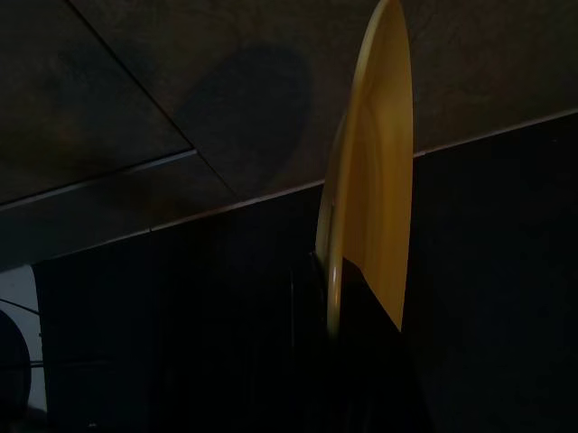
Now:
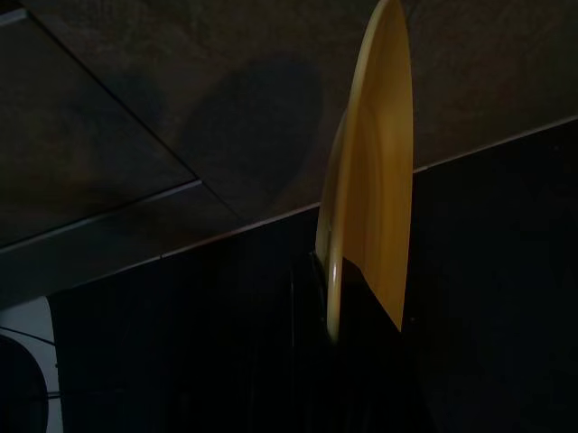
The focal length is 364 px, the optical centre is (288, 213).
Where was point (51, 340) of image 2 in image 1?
[36, 309]
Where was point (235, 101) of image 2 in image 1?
[236, 64]
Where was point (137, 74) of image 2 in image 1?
[134, 24]
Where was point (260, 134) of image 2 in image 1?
[260, 104]
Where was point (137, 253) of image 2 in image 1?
[126, 224]
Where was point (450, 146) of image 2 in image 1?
[450, 131]
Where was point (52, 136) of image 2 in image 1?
[39, 89]
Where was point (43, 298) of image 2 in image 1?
[28, 266]
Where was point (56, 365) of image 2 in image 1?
[40, 335]
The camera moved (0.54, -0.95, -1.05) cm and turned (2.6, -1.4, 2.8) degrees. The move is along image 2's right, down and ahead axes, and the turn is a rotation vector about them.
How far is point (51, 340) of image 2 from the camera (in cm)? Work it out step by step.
In image 1: (36, 309)
Lens distortion: small
Corrected for the turn = (36, 309) rotated by (-2.6, 1.4, -2.8) degrees = (51, 337)
Disparity in y = 337 - 340 = -3 px, too small to triangulate
Depth ~ 76.9 cm
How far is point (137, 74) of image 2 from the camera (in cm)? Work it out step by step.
In image 1: (134, 24)
Lens distortion: small
Corrected for the turn = (134, 24) rotated by (-2.6, 1.4, -2.8) degrees = (139, 53)
Disparity in y = 53 - 74 = -21 px
Pixels from centre = 53 - 213 = -160 px
Depth = (focal length * move down - pixels from centre * move ahead) / disparity = (364 * (-0.95) - (-160) * (-1.05)) / (-21) = (-345.8 - 168) / (-21) = -513.8 / (-21) = 24.5 cm
